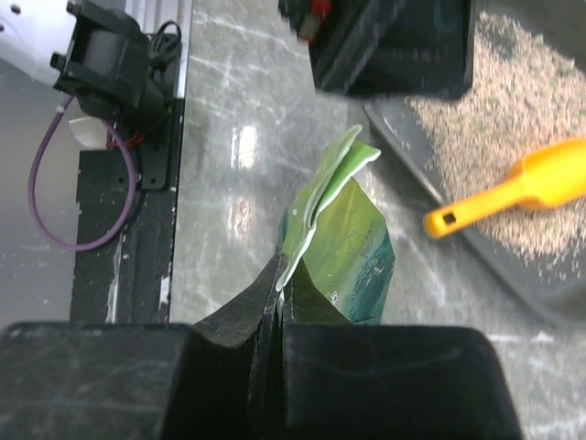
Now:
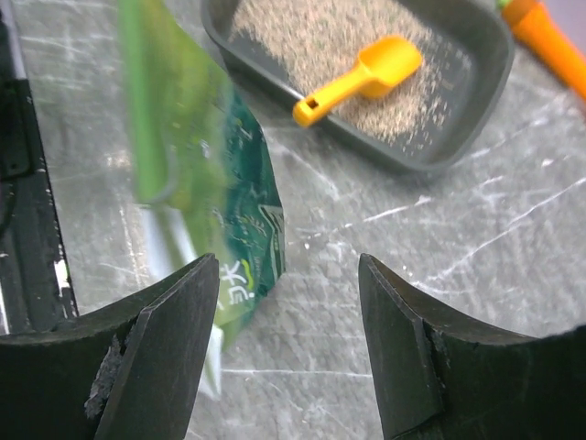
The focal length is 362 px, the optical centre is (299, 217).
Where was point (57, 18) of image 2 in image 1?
[225, 43]
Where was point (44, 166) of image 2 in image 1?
[176, 185]
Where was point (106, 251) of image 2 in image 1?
[205, 281]
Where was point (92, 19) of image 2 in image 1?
[254, 49]
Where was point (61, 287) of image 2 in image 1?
[161, 301]
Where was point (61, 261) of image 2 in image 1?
[167, 278]
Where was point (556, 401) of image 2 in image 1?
on the gripper
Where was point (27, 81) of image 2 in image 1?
[183, 100]
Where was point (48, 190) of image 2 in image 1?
[174, 208]
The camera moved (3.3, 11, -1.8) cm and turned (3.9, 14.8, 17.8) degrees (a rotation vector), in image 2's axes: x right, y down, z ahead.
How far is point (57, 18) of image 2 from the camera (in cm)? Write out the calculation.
In image 1: (225, 43)
Lens distortion: small
Without the rotation = (225, 43) rotated by (-3.9, -14.8, -17.8) degrees = (73, 103)
Shift in y = 103 − 18 = 85 px
Pixels from centre = 103 − 217 = -114 px
Depth = (focal length × move down − pixels from centre × move ahead) ÷ shift = (362 × 11 − (-114) × (-1.8)) ÷ 85 = (3982 − 205.2) ÷ 85 = 3776.8 ÷ 85 = 44.4 cm
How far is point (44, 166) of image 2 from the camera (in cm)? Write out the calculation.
In image 1: (176, 185)
Lens distortion: small
Without the rotation = (176, 185) rotated by (-3.9, -14.8, -17.8) degrees = (60, 267)
Shift in y = 267 − 166 = 101 px
Pixels from centre = 267 − 217 = 50 px
Depth = (focal length × move down − pixels from centre × move ahead) ÷ shift = (362 × 11 − 50 × (-1.8)) ÷ 101 = (3982 − (-90)) ÷ 101 = 4072 ÷ 101 = 40.3 cm
